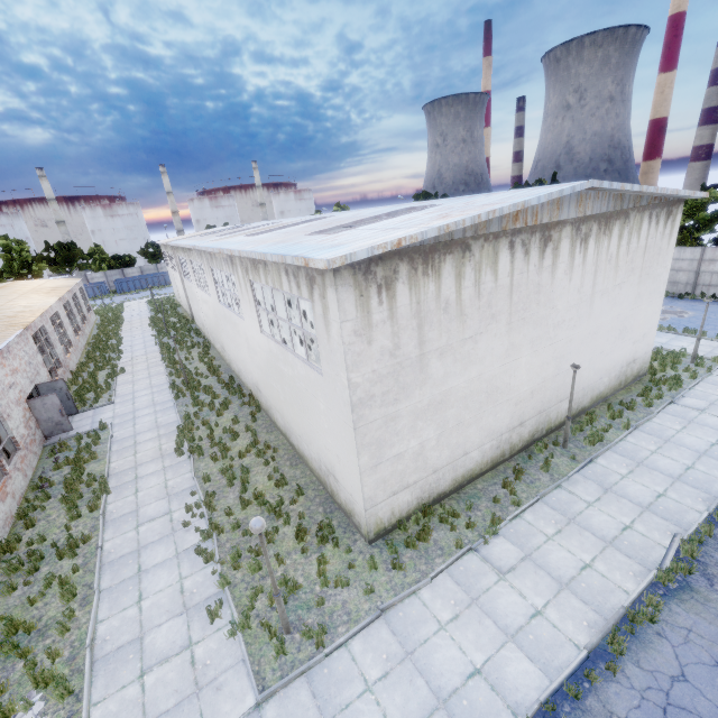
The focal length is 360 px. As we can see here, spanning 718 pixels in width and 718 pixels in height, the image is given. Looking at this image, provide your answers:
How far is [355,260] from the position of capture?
693cm

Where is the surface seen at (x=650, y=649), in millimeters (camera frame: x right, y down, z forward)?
(5971, 5948, 7363)

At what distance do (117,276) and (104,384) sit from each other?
2161 inches

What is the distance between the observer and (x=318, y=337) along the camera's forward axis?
29.9 feet

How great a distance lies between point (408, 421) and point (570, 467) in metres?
6.80

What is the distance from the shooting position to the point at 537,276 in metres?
11.0

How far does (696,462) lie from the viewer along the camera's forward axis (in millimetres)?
11969

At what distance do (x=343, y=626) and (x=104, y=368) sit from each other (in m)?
26.8

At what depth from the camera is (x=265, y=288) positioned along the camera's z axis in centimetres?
3900

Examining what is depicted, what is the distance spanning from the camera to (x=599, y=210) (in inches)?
463

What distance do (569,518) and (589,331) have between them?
700cm

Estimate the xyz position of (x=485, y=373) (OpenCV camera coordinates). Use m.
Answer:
(3.85, 0.43, 10.95)

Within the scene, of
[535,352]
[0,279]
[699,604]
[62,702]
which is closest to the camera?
[62,702]

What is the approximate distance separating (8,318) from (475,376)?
89.3ft

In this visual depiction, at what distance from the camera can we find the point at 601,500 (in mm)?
10938

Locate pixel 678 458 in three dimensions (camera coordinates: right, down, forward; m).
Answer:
(10.87, 3.38, 12.23)

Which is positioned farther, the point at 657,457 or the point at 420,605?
the point at 657,457

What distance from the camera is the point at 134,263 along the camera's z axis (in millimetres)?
72438

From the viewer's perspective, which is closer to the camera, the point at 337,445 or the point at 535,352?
the point at 337,445

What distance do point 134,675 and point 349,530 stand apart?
583 centimetres

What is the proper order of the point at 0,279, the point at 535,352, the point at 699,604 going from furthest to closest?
the point at 0,279
the point at 535,352
the point at 699,604

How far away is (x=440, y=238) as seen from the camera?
862cm

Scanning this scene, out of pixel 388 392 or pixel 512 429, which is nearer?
pixel 388 392
